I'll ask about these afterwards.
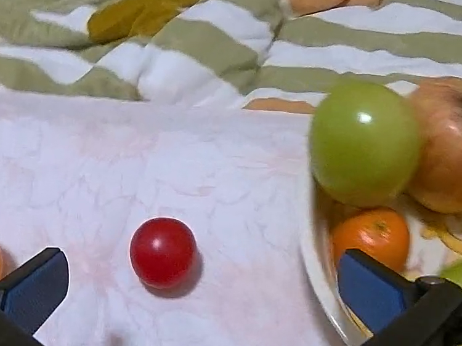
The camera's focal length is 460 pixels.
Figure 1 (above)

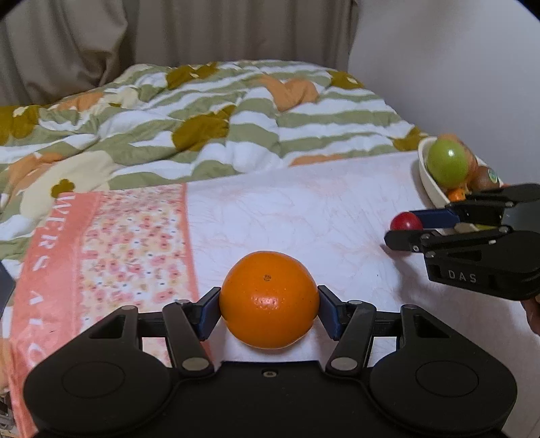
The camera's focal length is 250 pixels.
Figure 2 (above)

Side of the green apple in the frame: right.
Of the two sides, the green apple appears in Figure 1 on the right.
